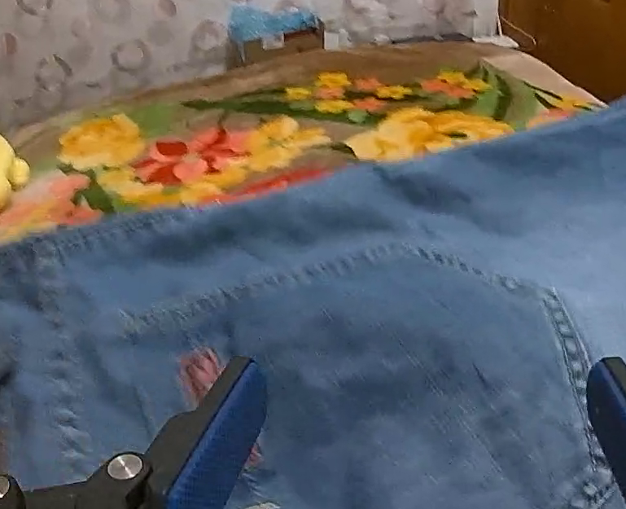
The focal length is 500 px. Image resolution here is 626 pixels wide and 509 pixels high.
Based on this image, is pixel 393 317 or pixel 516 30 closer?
pixel 393 317

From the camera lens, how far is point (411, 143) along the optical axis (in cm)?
90.5

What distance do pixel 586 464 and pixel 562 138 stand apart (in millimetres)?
216

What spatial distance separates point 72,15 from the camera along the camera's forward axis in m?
1.548

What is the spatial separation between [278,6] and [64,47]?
83.9 cm

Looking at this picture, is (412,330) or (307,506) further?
(412,330)

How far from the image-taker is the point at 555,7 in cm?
154.9

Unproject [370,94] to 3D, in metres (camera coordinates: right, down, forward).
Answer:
(0.121, -0.358, 1.082)

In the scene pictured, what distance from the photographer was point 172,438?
86 mm

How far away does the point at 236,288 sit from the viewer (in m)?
0.211

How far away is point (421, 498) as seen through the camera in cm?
15.0

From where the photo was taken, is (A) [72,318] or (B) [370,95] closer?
(A) [72,318]

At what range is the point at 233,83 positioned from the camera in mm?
1172

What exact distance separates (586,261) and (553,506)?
13.5cm

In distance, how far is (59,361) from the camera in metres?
0.187

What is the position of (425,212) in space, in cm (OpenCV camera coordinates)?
(5.6, -2.1, 24.5)

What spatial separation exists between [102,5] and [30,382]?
5.908 ft

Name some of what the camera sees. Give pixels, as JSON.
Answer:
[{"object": "folded jeans", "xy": [439, 326]}, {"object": "back pocket", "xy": [439, 408]}]
